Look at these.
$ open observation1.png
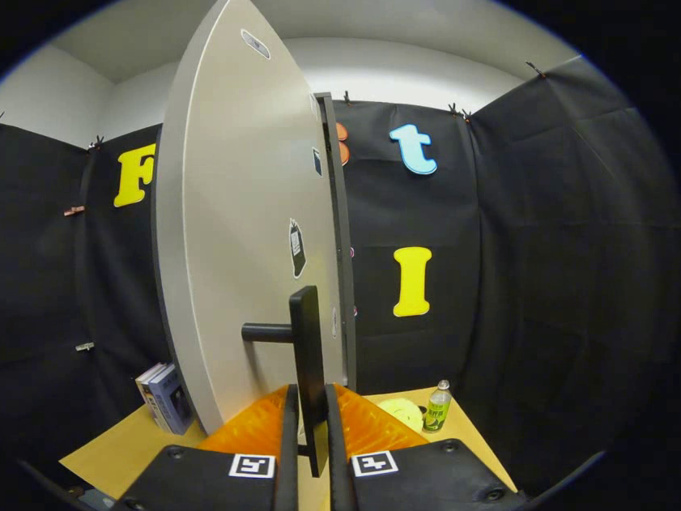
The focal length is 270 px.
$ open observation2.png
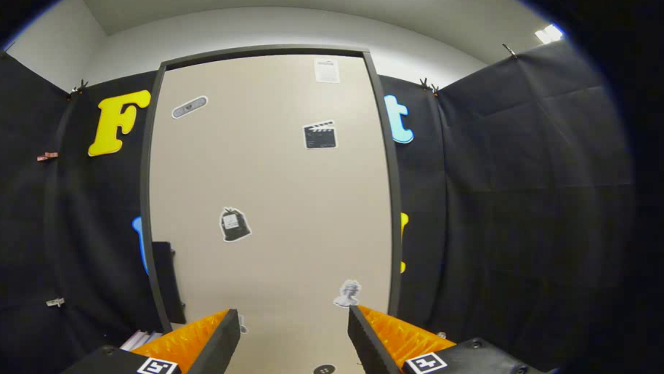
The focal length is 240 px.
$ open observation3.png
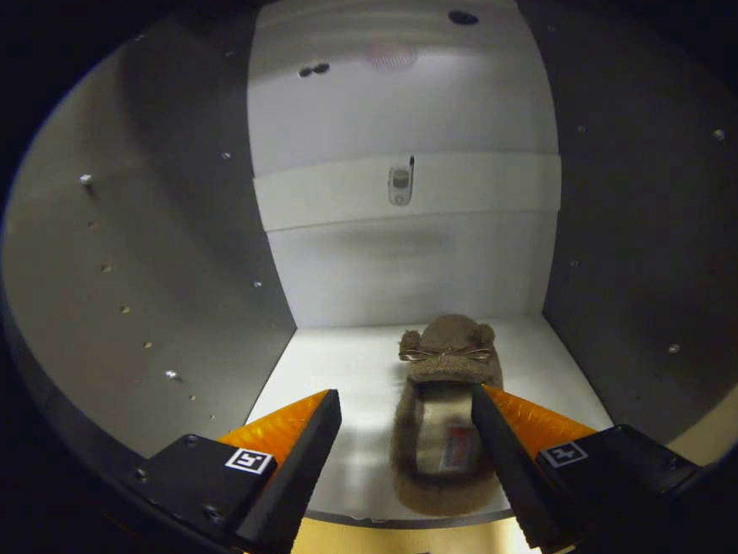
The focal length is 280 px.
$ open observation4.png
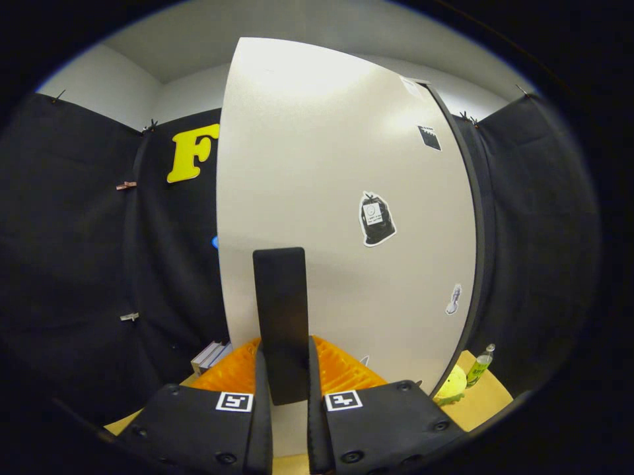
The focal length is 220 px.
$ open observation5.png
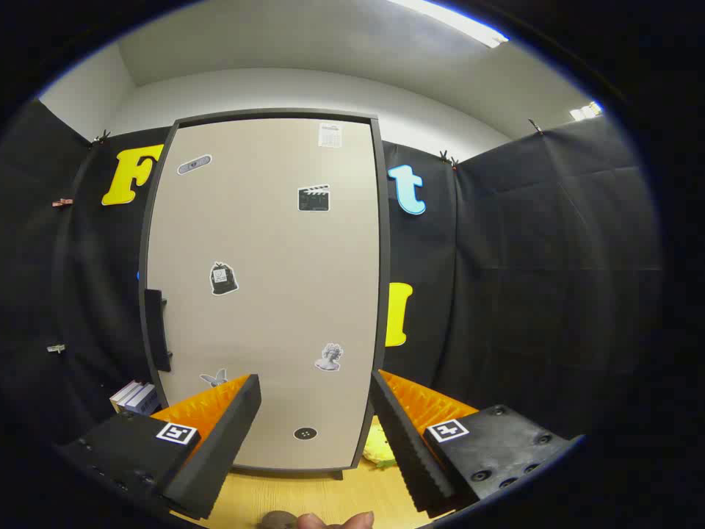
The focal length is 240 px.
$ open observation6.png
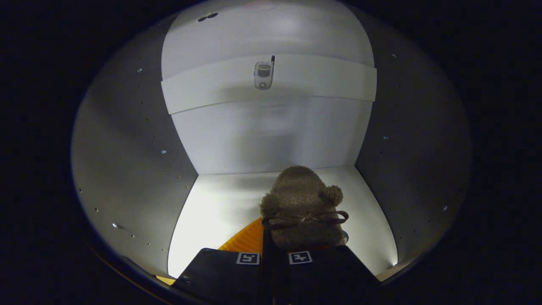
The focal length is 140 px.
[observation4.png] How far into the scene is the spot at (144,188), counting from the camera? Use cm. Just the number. 71.9
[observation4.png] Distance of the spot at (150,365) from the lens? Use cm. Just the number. 63.6
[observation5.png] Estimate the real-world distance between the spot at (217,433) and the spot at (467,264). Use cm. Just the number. 102.7
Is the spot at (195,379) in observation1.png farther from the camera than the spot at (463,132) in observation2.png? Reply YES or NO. NO.
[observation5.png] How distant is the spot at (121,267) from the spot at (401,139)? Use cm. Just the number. 139.5
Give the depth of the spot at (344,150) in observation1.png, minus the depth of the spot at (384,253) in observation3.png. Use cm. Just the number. 72.0
